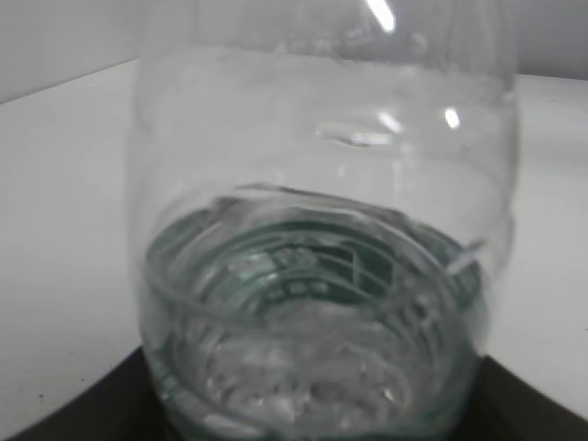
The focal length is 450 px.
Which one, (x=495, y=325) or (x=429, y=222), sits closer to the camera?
(x=495, y=325)

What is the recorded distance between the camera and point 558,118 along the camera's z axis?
0.426m

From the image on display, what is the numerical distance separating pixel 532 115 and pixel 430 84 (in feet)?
0.331

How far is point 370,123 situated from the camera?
38.6cm

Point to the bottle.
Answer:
(321, 276)

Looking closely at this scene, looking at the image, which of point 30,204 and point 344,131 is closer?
point 30,204

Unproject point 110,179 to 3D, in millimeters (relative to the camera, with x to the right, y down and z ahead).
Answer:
(-120, -17, 298)

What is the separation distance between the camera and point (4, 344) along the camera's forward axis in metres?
0.175

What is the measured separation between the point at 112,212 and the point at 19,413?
132mm

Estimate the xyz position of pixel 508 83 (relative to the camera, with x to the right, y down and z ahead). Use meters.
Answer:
(0.237, -0.136, 0.505)

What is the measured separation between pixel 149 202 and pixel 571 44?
1.773ft

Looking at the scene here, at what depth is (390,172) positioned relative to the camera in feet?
1.053

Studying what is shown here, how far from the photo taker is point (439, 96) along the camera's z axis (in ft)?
1.461

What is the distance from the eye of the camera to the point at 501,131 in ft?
1.261

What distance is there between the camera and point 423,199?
288 mm

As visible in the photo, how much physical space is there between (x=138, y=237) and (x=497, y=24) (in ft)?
1.694

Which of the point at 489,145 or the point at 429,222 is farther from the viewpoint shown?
the point at 489,145

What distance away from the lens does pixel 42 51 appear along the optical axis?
0.444 metres
